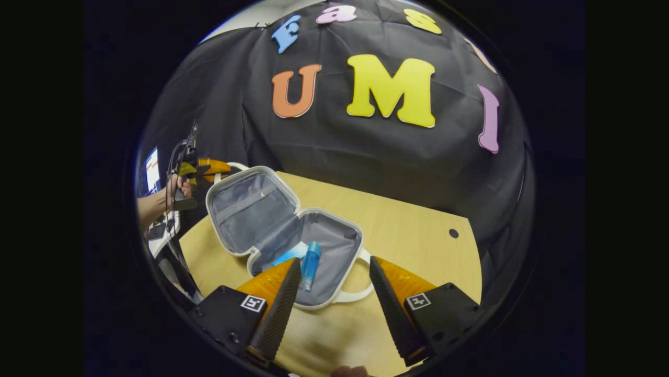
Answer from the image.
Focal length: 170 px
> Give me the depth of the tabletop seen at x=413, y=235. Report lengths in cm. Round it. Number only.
50
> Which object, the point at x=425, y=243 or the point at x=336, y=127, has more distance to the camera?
point at x=336, y=127
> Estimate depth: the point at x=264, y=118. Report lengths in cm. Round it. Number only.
68
